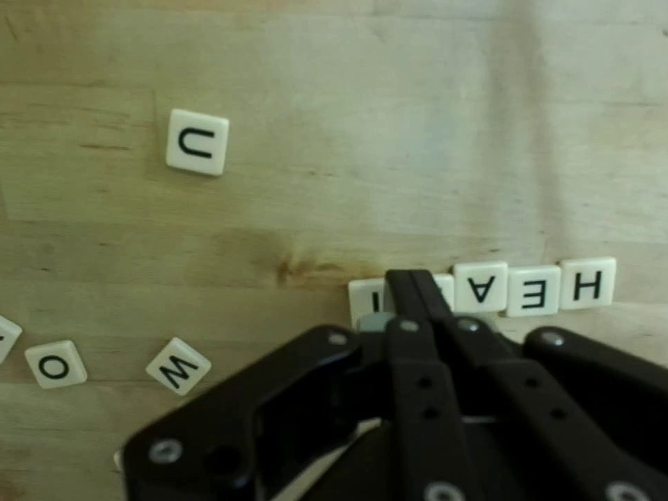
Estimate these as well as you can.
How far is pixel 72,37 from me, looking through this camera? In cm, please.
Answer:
15.5 cm, roughly.
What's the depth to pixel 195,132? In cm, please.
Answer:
Somewhere near 16.3 cm.
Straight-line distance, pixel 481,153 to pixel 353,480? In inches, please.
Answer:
It's about 4.8 in.
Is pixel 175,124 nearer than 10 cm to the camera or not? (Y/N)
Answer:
N.
